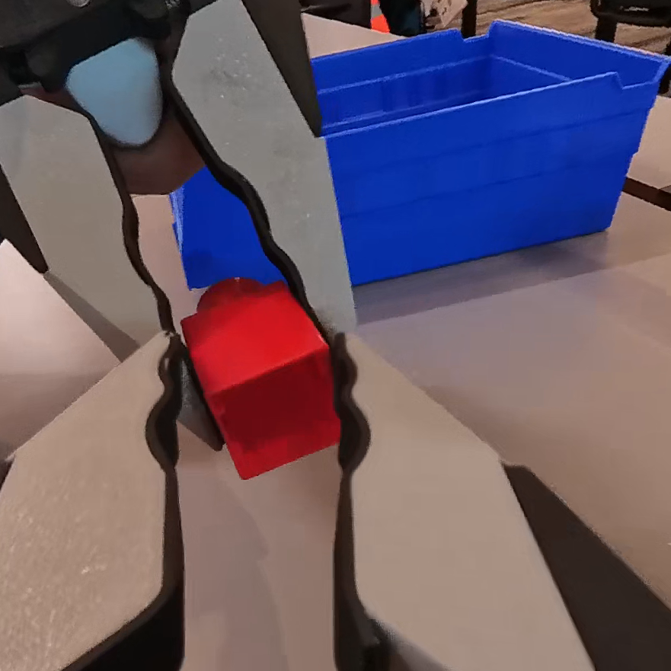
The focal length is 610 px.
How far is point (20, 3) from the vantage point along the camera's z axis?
145mm

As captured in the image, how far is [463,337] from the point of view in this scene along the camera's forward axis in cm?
35.6

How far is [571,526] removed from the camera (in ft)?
0.28

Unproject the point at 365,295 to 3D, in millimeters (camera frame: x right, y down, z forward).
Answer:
(16, -23, 406)

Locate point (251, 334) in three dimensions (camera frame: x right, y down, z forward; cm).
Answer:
(-2.2, 0.1, 15.3)

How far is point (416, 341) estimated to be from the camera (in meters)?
0.36

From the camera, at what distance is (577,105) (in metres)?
0.38

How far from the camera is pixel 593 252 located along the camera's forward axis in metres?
0.42

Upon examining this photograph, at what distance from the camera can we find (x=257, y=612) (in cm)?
21.7

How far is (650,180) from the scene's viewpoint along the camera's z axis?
1.659ft

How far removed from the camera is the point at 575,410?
29.8cm
